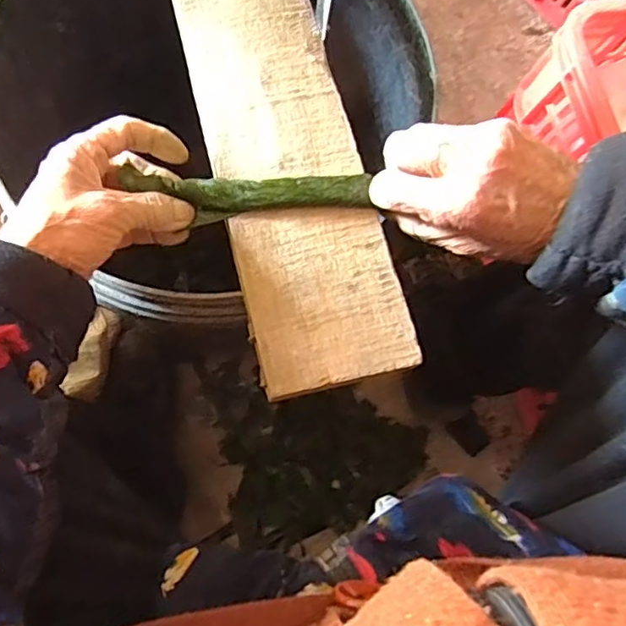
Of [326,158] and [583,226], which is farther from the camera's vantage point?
[326,158]

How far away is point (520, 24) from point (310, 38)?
0.647 meters

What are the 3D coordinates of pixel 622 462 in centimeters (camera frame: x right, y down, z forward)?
(17.4, 8.4, 38.8)

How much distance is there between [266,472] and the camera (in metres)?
0.717

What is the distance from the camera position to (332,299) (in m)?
0.340

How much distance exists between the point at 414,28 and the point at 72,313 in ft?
1.030

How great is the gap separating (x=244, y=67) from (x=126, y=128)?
8.6 centimetres

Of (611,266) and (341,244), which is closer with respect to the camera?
(611,266)

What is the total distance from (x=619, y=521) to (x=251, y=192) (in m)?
0.274

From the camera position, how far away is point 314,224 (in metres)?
0.348

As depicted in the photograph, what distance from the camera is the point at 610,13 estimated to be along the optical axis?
0.572 m

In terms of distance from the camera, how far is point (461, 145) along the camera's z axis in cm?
31.3

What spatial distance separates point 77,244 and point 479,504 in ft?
0.899

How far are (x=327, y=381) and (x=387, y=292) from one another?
60mm

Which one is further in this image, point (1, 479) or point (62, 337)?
point (62, 337)

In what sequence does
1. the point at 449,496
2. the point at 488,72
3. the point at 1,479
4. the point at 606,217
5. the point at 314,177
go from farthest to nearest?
the point at 488,72 → the point at 449,496 → the point at 314,177 → the point at 606,217 → the point at 1,479

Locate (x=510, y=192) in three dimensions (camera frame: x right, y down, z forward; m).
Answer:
(0.094, -0.060, 0.309)

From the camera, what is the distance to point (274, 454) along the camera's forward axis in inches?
28.48

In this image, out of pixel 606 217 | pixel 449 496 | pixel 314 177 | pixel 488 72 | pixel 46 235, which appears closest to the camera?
pixel 46 235

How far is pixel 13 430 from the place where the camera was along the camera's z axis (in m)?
0.255

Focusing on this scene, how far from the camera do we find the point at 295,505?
0.709 meters

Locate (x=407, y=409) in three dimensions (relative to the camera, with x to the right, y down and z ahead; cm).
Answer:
(10.9, 11.3, 76.9)

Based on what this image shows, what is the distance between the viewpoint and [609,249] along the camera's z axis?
0.306 m
